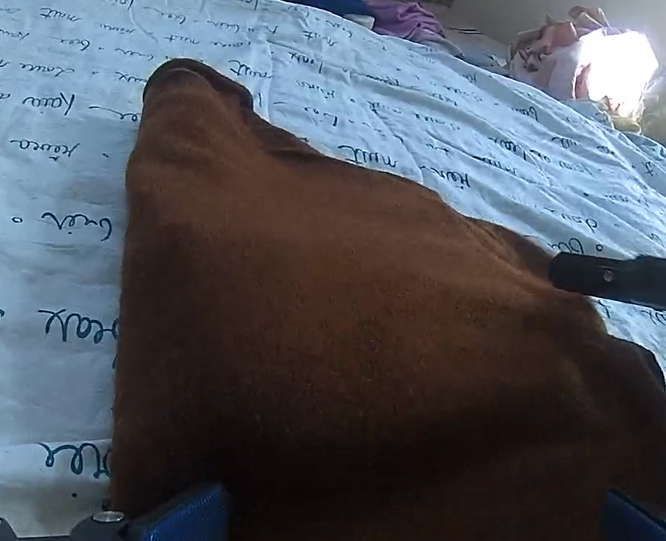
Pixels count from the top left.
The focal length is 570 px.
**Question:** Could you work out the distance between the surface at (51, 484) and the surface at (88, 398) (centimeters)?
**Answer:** 4.0 cm

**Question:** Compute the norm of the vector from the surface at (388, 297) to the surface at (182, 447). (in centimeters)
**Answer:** 8.8 cm

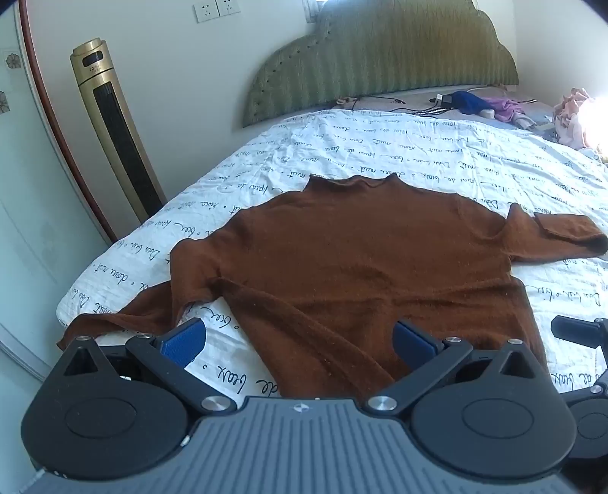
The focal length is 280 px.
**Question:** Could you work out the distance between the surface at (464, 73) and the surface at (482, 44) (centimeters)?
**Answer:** 29.4 cm

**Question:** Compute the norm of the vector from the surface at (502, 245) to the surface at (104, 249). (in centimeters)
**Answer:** 133.1 cm

